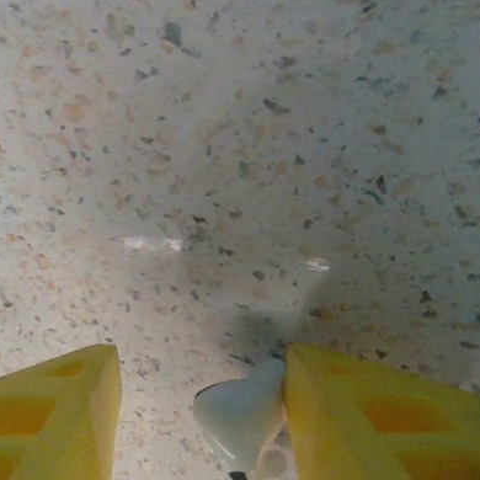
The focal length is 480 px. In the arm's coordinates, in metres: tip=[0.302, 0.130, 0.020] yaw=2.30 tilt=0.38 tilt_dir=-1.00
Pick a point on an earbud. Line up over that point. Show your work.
Earbud: pixel (238, 412)
Where the gripper would land: (221, 332)
Gap right in the picture ≈ 0.009 m
Gap up in the picture ≈ -0.004 m
Picture right, in the arm's axes = (cos(yaw), sin(yaw)) = (cos(2.30), sin(2.30)) = (-0.666, 0.746)
Picture up, in the arm's axes = (-sin(yaw), cos(yaw)) = (-0.746, -0.666)
Move = gap right × picture right + gap up × picture up = 0.009 × (-0.666, 0.746) + (-0.004) × (-0.746, -0.666) = (-0.003, 0.009) m
Target = tip + move = (0.302, 0.130) + (-0.003, 0.009) = (0.299, 0.139) m
Distance to move = √((-0.003)² + 0.009²) = 0.009 m
Lined up before moving (within 0.02 m)? 0.009 < 0.02, so yes
